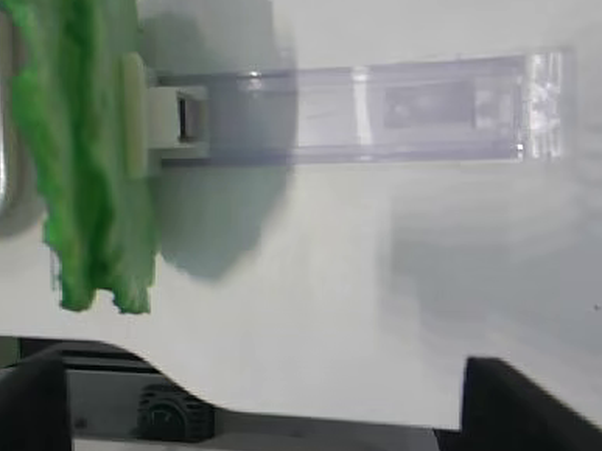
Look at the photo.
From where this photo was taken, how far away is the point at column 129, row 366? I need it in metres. The depth is 0.741 m.
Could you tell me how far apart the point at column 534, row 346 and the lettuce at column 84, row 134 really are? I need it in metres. It comes to 0.172 m.
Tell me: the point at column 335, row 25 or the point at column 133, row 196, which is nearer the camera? The point at column 133, row 196 is in front.
